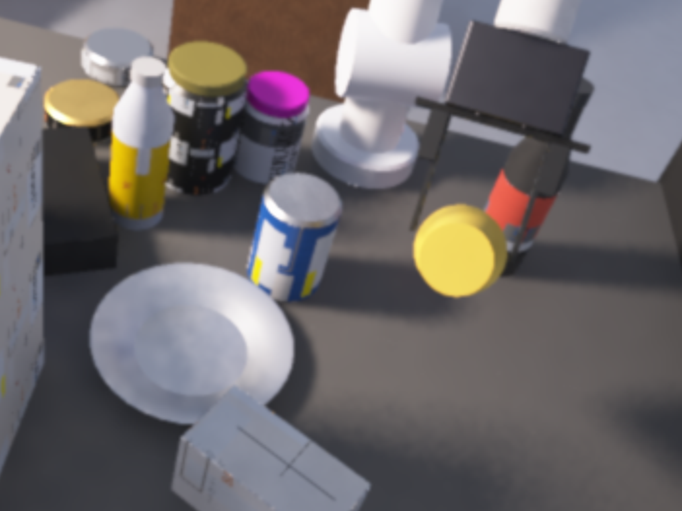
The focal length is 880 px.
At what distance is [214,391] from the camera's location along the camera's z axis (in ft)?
2.503

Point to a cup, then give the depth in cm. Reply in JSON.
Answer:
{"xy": [461, 249], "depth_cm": 62.0}

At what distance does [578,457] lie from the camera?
2.663 feet

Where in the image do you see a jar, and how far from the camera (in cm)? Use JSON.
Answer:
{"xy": [204, 115], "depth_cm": 85.7}

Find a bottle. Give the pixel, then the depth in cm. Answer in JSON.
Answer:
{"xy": [140, 148], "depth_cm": 80.8}

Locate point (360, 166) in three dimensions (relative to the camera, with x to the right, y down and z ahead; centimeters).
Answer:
(2.1, -10.1, 98.7)

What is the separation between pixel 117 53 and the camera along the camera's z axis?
103.1 cm

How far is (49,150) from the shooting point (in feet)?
2.852

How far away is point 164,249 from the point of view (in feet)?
2.861

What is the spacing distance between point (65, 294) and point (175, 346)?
11.9cm

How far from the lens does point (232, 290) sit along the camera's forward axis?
2.743ft

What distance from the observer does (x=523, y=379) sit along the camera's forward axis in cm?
86.2

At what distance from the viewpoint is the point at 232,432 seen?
654 millimetres

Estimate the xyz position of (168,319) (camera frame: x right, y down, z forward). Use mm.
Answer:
(-161, 59, 806)
